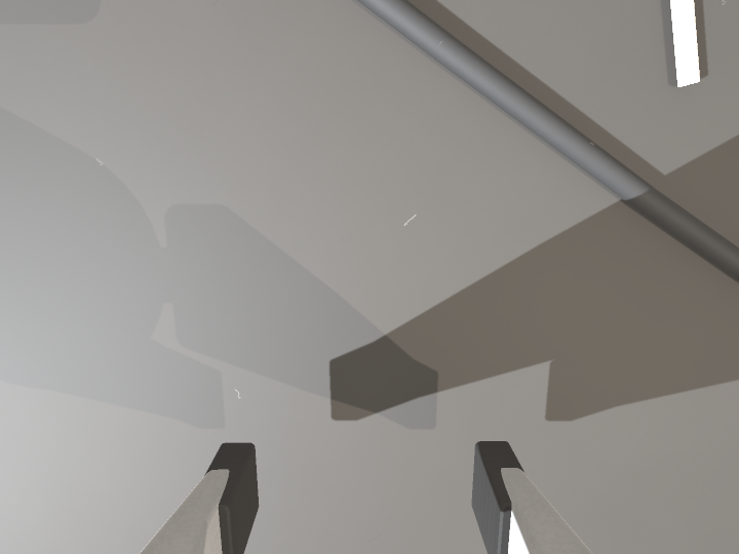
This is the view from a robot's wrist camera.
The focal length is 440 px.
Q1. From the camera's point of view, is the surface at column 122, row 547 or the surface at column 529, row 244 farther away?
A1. The surface at column 122, row 547

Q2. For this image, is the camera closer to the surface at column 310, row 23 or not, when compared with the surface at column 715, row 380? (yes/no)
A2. Yes

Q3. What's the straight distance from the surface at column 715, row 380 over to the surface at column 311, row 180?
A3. Roughly 138 mm

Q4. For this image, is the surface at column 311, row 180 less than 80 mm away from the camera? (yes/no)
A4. No

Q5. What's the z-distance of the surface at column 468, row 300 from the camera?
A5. Roughly 130 mm

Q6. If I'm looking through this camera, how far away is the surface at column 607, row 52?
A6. Roughly 115 mm

